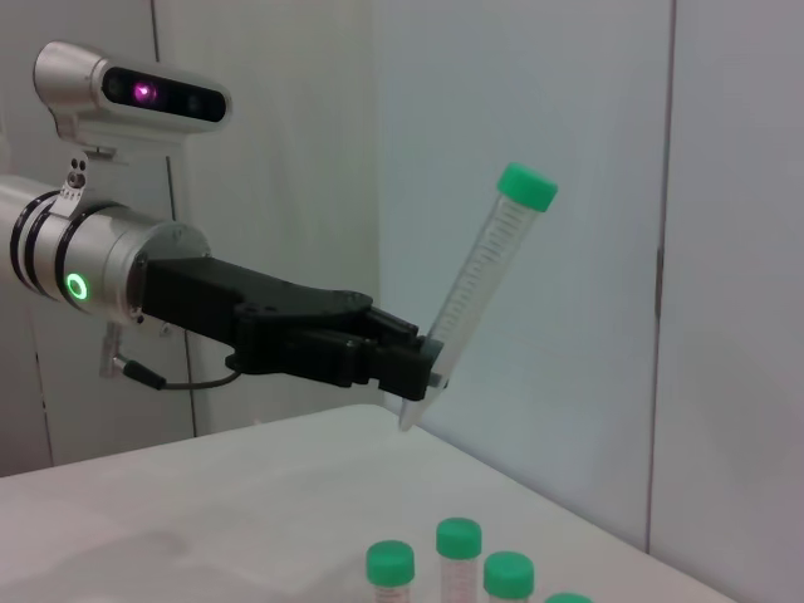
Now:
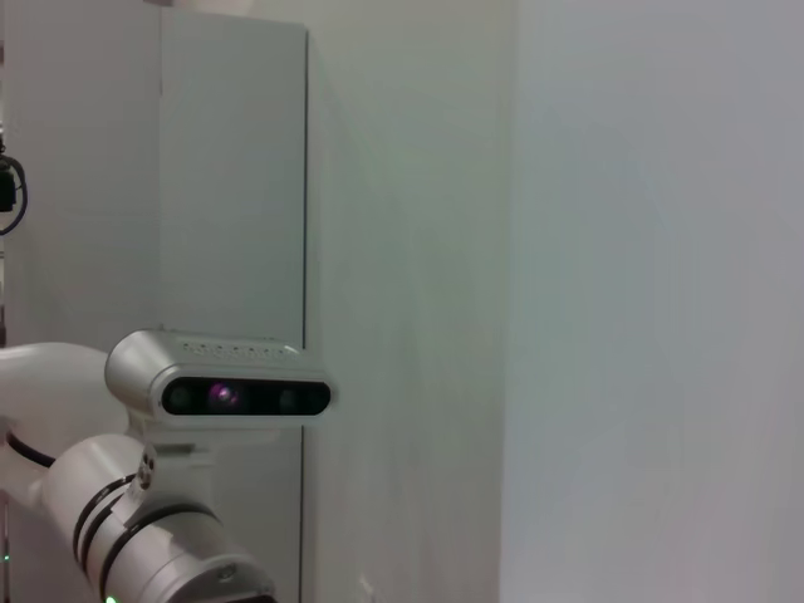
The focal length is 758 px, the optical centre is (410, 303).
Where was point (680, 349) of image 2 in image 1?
[529, 128]
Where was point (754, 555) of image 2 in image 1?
[592, 294]
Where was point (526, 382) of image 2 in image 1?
[396, 188]
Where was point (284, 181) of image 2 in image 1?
[130, 28]
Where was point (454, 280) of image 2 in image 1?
[321, 114]
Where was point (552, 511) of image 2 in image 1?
[425, 301]
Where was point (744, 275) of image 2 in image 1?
[580, 47]
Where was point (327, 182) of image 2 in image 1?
[178, 26]
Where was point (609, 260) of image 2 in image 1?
[465, 54]
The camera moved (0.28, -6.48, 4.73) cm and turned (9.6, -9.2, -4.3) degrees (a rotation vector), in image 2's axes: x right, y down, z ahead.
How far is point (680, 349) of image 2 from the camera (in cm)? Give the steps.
In image 1: (529, 128)
Lens distortion: small
Without the rotation = (529, 128) rotated by (-9.6, 9.2, 4.3) degrees = (662, 268)
Parallax in y = 268 - 349 = -81 px
Pixels from centre = 268 - 303 = -35 px
Depth = (focal length * move down - pixels from centre * move ahead) / parallax = (758 * (-6.48) - (-35) * 4.73) / (-81) = (-4911.84 - (-165.55)) / (-81) = -4746.29 / (-81) = 58.6 cm
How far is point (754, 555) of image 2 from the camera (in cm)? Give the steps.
In image 1: (592, 294)
Lens distortion: small
Without the rotation = (592, 294) rotated by (-9.6, 9.2, 4.3) degrees = (726, 445)
Parallax in y = 445 - 555 = -110 px
Pixels from centre = 445 - 303 = 142 px
Depth = (focal length * move down - pixels from centre * move ahead) / parallax = (758 * (-6.48) - 142 * 4.73) / (-110) = (-4911.84 - 671.66) / (-110) = -5583.5 / (-110) = 50.8 cm
